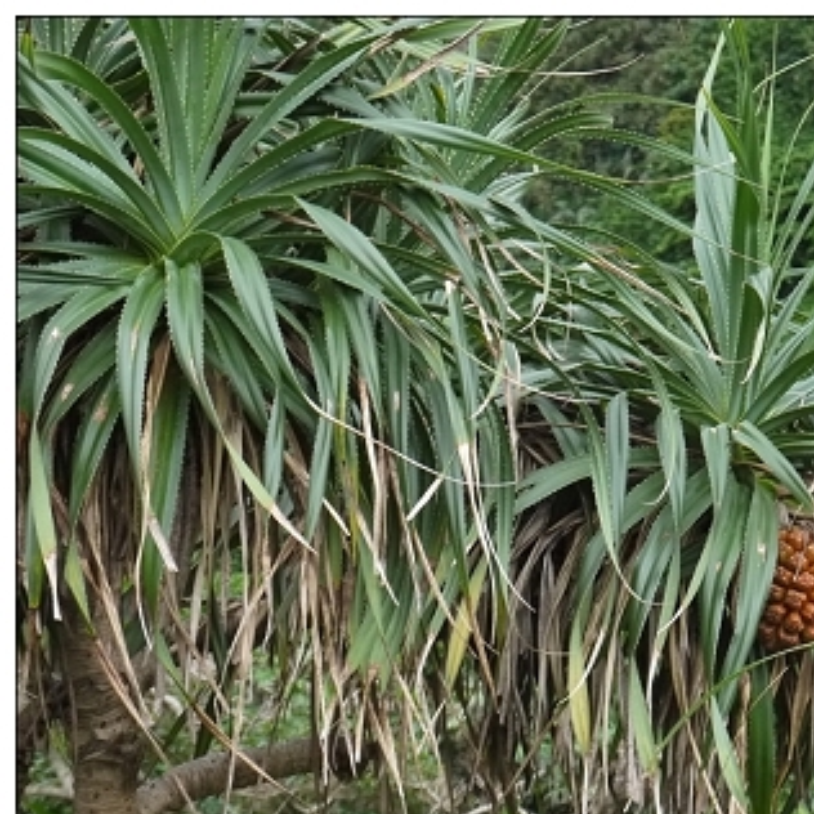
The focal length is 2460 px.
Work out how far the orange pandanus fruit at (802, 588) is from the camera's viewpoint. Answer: 367.8 cm
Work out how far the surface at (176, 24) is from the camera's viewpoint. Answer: 333.6 cm
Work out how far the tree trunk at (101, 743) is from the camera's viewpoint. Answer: 387.4 cm
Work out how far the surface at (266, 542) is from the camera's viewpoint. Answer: 341.8 cm
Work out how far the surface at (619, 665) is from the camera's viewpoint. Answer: 364.3 cm
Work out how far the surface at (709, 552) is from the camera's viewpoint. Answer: 362.6 cm
